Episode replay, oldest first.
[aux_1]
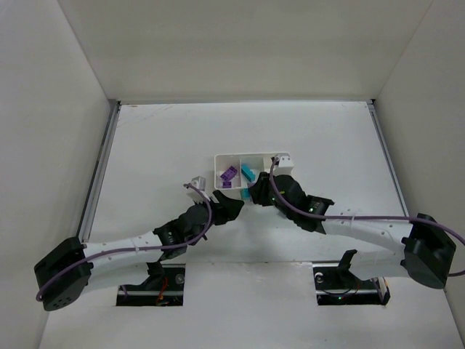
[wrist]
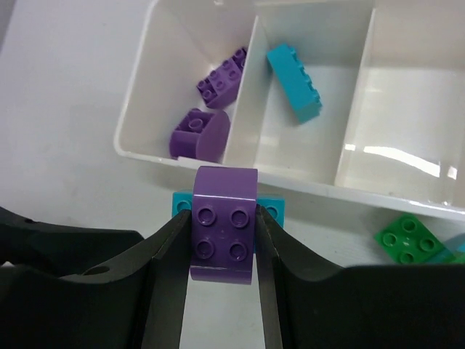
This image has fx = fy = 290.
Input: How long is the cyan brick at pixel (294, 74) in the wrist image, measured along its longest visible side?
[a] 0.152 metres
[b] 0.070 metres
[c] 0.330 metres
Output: [b] 0.070 metres
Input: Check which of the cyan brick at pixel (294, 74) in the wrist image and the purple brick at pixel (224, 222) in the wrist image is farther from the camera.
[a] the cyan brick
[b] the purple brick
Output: [a] the cyan brick
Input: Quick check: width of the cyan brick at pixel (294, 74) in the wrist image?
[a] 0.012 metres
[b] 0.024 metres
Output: [b] 0.024 metres
